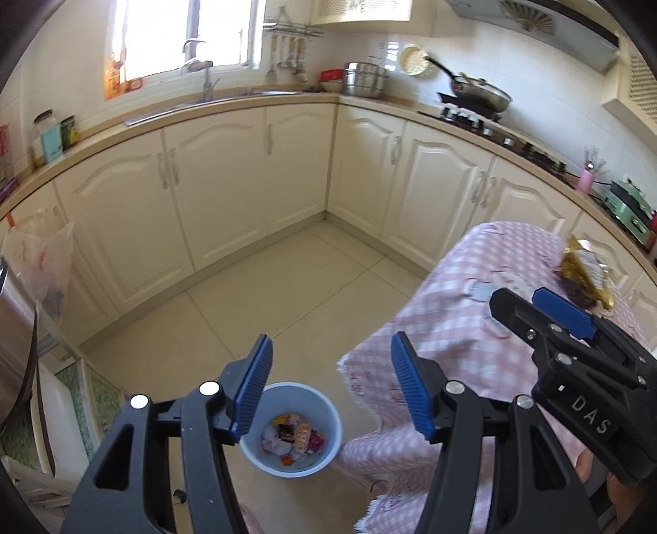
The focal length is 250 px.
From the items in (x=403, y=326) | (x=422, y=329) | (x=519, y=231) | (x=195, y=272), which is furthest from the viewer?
(x=195, y=272)

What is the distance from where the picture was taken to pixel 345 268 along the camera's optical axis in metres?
1.316

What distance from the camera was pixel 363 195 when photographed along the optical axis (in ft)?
4.288

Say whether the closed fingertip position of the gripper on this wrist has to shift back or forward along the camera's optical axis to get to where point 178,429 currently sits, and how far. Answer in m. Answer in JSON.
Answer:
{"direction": "back", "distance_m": 0.071}

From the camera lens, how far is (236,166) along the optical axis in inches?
36.48

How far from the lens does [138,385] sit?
0.715 meters

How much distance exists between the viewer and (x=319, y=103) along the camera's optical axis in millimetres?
1027

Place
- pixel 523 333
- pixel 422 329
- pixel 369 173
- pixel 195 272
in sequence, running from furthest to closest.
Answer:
pixel 369 173, pixel 195 272, pixel 422 329, pixel 523 333

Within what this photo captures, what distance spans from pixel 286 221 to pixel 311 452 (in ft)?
3.701

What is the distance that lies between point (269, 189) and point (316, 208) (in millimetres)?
401

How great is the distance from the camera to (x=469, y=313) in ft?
0.766

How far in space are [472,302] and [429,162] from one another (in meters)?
0.919

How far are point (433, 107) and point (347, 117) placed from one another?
0.615m

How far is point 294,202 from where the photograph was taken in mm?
1325

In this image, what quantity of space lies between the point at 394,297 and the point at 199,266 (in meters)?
0.949

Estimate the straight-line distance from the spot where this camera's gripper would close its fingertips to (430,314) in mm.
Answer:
209

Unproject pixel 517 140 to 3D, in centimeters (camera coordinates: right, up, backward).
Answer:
(83.2, 59.6, -77.7)

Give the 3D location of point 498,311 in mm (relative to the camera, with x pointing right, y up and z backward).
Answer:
(94, -21, -118)

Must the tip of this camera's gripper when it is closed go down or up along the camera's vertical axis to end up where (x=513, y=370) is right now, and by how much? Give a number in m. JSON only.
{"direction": "down", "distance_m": 0.052}

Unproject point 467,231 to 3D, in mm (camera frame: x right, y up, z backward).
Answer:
(598, 187, -982)

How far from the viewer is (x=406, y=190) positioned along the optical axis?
43.60 inches

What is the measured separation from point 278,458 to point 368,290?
0.850 m

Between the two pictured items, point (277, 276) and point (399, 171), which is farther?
point (277, 276)

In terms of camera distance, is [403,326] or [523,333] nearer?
[523,333]

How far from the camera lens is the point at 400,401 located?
368 mm

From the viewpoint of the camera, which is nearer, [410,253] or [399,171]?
[399,171]

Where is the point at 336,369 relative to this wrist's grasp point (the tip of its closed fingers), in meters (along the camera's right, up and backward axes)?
(0.022, -0.327, -0.783)
